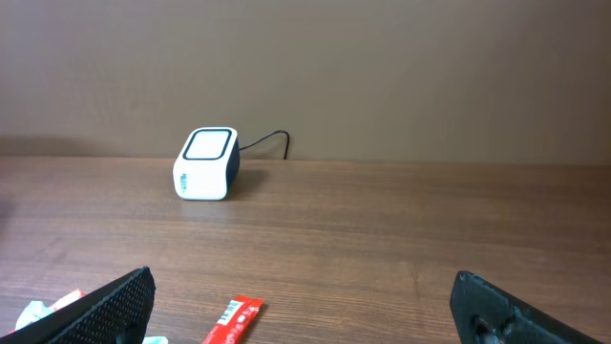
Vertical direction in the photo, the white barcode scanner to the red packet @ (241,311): down.
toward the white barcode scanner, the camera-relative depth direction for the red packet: farther
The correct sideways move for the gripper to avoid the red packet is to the right.
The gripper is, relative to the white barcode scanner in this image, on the right.
